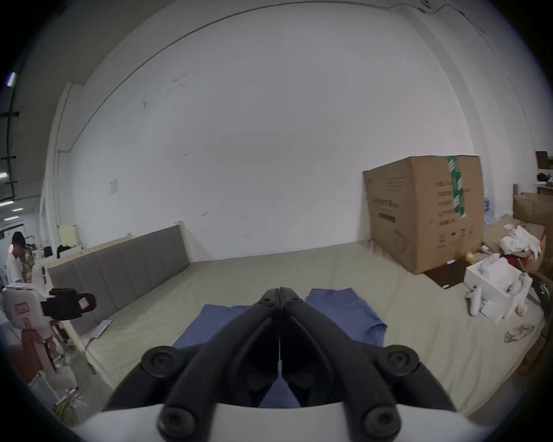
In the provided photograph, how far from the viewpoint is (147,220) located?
4.677 ft

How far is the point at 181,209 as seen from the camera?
1334mm

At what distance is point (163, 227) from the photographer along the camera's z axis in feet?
4.588

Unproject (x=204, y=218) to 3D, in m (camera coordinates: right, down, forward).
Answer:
(-0.583, -0.021, 1.310)

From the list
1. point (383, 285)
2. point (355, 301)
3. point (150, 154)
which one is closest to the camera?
point (355, 301)

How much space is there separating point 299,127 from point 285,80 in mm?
439

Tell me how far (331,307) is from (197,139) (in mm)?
1464

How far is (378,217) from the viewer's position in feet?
3.090

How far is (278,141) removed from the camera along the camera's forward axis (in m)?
1.126

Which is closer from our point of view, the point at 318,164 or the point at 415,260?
the point at 415,260

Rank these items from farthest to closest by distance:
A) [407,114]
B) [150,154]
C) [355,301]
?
[150,154]
[407,114]
[355,301]

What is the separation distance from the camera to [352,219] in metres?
1.139

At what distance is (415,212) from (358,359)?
0.718 m

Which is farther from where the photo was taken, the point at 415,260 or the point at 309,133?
the point at 309,133

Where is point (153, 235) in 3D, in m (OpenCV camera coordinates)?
(-0.865, 0.101, 1.001)

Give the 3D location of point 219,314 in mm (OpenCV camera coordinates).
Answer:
(-224, 367, 585)

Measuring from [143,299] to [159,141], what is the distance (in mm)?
1373

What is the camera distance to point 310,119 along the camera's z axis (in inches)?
41.83

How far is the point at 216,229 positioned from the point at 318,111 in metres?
1.201

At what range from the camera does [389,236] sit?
81.5cm

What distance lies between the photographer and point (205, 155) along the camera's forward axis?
1.222 m

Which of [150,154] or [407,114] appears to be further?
[150,154]

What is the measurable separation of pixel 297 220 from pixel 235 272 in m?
0.556
